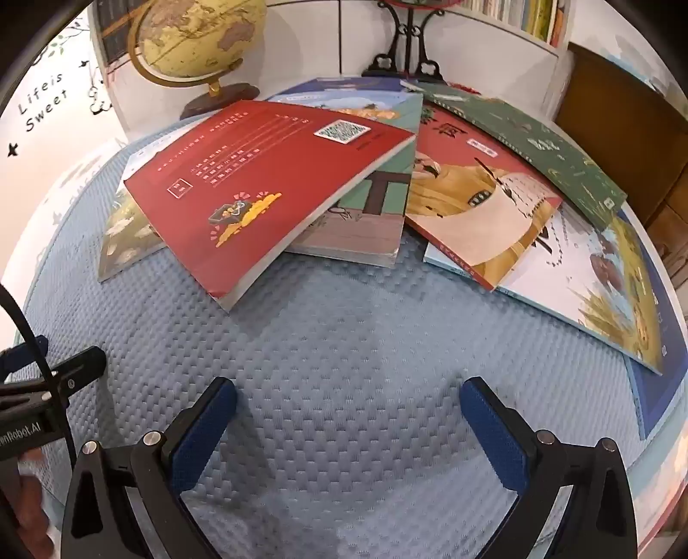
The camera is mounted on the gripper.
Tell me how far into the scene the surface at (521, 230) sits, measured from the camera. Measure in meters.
0.127 m

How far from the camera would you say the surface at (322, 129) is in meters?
0.160 m

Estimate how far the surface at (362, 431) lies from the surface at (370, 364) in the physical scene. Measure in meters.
0.028 m

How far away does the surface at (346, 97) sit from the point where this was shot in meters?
0.202 m

